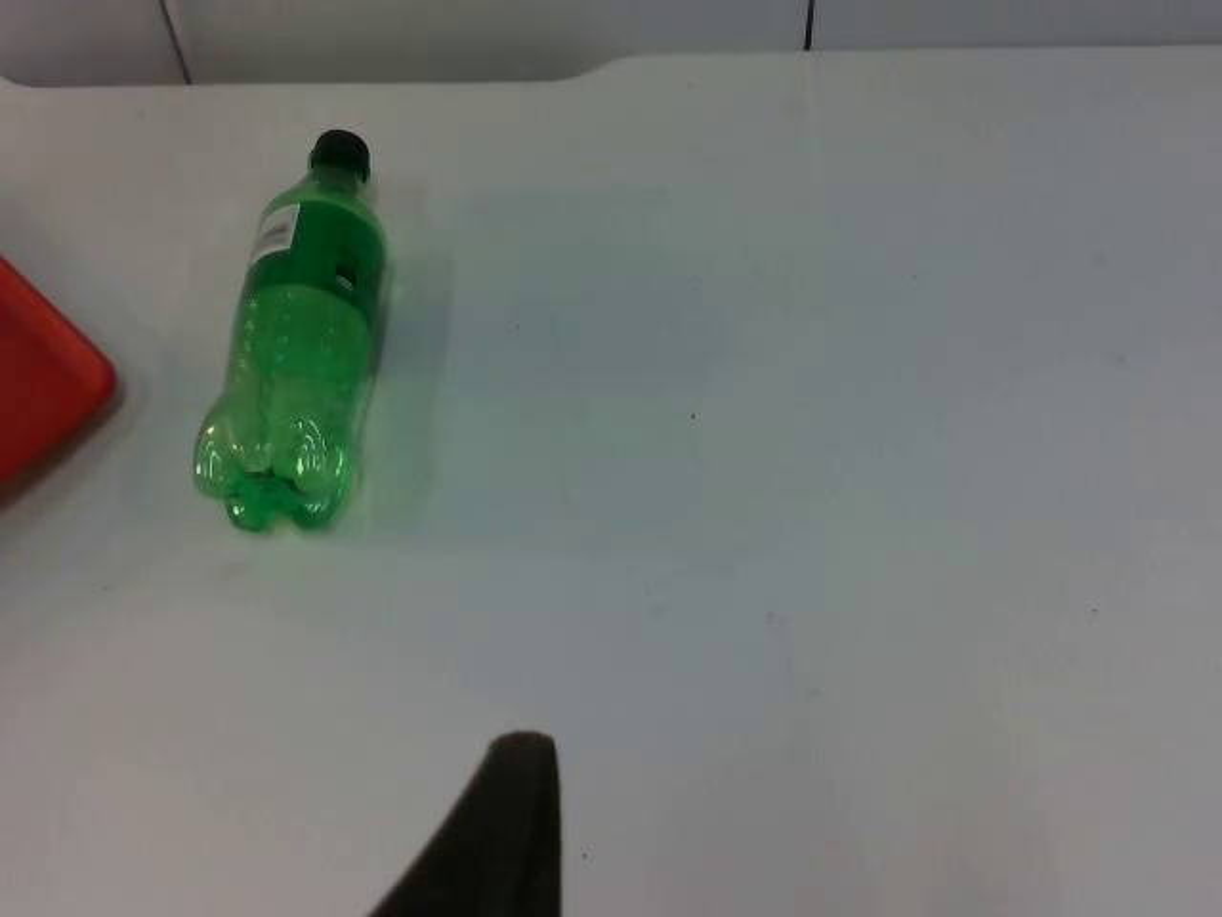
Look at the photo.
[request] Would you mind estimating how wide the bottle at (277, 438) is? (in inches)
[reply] 2.3in
